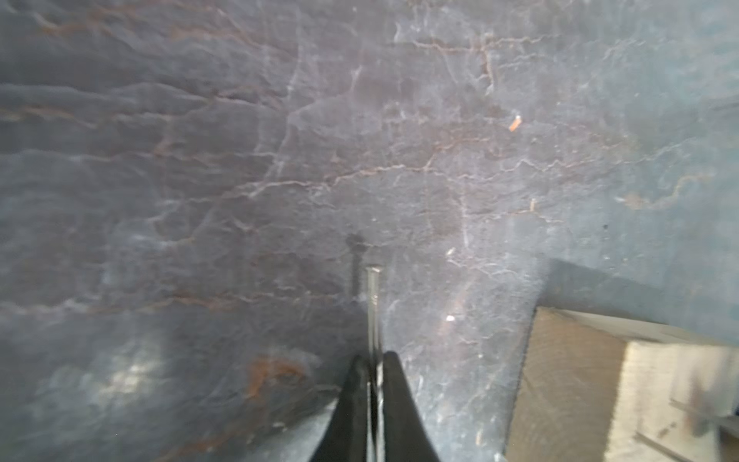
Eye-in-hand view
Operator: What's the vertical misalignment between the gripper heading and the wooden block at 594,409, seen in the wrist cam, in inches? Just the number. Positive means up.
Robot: -1.2
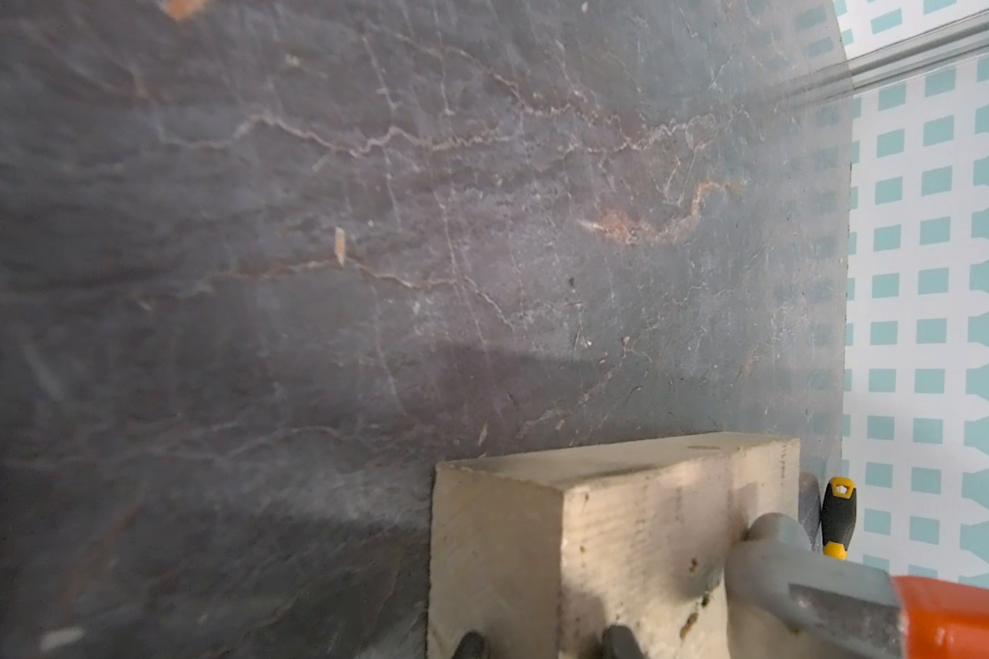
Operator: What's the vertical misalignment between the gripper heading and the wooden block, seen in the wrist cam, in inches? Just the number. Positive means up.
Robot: 1.0
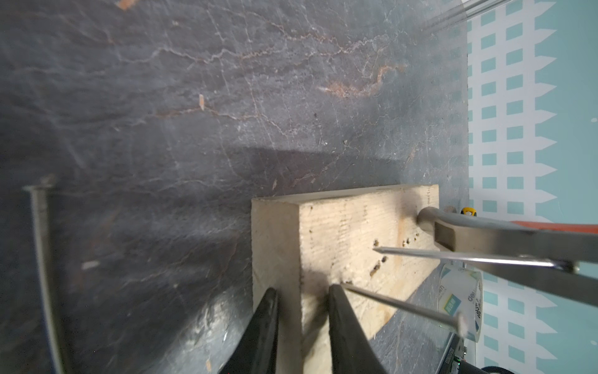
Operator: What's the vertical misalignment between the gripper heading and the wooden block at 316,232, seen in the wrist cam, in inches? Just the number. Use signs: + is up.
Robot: 1.1
